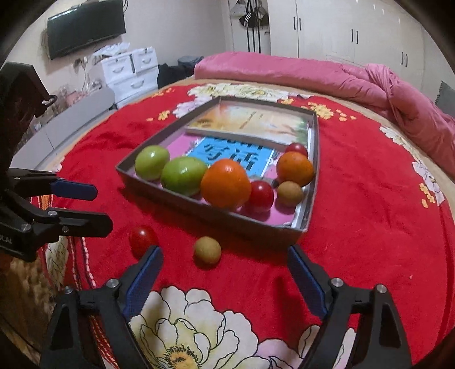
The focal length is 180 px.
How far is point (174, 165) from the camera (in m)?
0.169
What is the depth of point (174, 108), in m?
0.384
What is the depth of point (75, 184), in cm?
13.6
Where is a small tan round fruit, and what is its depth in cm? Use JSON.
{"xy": [207, 250], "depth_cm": 13.6}
